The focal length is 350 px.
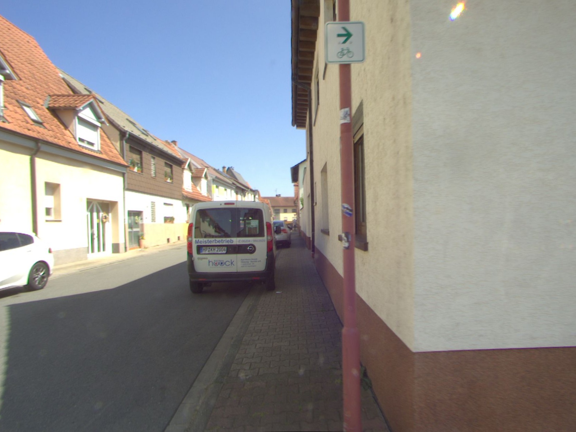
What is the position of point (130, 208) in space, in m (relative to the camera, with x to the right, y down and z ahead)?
(-8.32, -0.38, 19.14)

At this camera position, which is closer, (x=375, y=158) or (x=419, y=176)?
(x=419, y=176)

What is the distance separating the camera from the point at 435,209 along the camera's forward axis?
6.49 ft

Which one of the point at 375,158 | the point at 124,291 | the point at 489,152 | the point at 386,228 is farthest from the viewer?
the point at 124,291

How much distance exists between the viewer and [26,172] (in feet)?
39.0

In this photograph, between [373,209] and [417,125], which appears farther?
[373,209]

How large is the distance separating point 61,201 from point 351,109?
47.4 feet

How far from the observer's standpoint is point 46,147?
41.4 feet

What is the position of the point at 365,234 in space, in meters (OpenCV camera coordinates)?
(1.03, 0.24, 4.62)

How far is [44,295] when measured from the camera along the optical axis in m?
7.62

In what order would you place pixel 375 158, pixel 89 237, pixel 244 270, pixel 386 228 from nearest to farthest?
pixel 386 228 < pixel 375 158 < pixel 244 270 < pixel 89 237

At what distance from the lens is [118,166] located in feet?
56.9

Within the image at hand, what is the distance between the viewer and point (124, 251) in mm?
18145

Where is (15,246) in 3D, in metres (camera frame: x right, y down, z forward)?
(-6.05, 0.65, 8.16)

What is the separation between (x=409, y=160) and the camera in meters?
2.15

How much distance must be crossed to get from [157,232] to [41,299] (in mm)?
15771

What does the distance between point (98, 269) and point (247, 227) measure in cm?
757

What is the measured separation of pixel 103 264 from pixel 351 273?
12.4m

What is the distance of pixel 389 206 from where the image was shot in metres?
2.58

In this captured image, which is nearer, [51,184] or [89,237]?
[51,184]

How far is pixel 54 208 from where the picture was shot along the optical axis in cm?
1361

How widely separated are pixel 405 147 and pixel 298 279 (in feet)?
21.6

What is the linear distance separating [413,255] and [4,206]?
1284 cm
